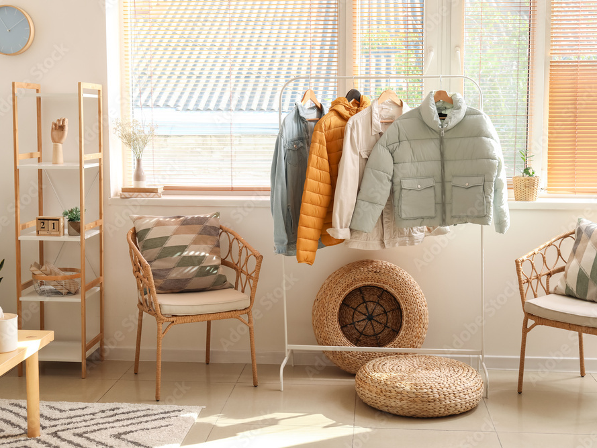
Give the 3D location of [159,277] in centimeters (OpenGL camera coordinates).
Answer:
(-73, -28, -324)

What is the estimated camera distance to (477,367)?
3426mm

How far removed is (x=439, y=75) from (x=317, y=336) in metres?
1.49

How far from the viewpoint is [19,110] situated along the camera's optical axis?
353 centimetres

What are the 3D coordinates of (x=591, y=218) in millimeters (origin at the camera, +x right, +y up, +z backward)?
(1600, 29, -3378)

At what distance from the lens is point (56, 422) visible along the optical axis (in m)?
2.73

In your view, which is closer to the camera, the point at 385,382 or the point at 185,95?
the point at 385,382

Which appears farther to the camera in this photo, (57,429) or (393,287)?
(393,287)

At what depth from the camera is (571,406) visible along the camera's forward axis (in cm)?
294

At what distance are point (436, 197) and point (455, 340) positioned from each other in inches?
40.1

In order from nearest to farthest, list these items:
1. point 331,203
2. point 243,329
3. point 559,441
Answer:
point 559,441 → point 331,203 → point 243,329

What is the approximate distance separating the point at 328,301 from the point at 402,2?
176 cm

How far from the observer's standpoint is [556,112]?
3.52 m

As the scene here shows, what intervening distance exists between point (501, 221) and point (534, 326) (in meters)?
0.61

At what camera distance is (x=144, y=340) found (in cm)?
363

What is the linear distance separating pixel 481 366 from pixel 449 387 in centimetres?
57

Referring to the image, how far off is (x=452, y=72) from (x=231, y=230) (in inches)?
59.9

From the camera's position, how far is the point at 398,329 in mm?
3428

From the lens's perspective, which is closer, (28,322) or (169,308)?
(169,308)

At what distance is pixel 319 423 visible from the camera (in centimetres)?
276

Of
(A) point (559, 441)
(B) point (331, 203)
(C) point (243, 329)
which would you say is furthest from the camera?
(C) point (243, 329)

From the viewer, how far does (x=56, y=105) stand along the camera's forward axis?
351 cm

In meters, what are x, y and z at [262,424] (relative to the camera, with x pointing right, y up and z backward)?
(-0.16, -0.90, -2.76)
